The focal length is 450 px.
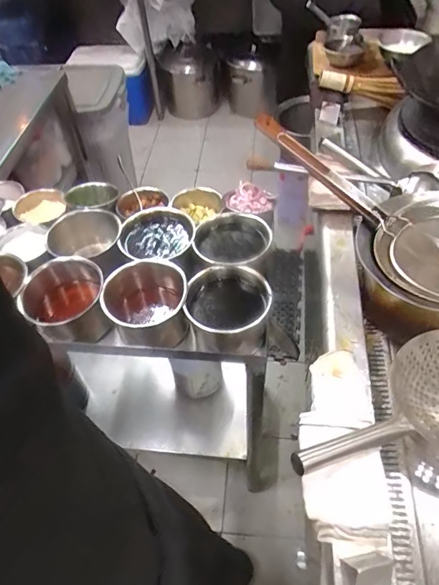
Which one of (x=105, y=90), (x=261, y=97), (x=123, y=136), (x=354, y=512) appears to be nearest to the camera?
(x=354, y=512)

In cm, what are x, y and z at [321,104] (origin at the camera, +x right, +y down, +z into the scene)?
(28.5, -52.8, 127.0)

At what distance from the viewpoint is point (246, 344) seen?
82.3 centimetres

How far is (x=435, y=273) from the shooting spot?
776mm

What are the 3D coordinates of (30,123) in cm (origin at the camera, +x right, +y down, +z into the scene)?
(-60.4, -54.0, 144.8)

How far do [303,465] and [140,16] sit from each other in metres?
2.497

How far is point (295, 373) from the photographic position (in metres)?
1.640

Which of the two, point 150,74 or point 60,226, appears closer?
point 60,226

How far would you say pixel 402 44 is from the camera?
1.450 m

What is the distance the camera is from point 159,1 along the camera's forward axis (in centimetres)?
215.3

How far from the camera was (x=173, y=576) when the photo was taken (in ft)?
1.659

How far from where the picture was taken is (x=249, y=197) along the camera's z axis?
0.986 meters

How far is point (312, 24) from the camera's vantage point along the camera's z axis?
156.7cm

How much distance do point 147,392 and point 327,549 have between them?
872 millimetres

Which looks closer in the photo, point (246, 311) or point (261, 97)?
point (246, 311)

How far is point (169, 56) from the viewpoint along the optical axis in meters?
2.626

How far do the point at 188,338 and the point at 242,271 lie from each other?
0.618 feet

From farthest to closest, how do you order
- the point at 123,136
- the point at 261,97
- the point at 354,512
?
1. the point at 261,97
2. the point at 123,136
3. the point at 354,512

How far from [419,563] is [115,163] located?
1655 millimetres

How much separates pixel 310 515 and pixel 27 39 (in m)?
2.740

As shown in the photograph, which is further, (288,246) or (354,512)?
(288,246)

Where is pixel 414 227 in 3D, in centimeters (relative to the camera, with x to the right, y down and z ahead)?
(35.6, -11.9, 82.7)

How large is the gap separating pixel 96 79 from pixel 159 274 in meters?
1.146
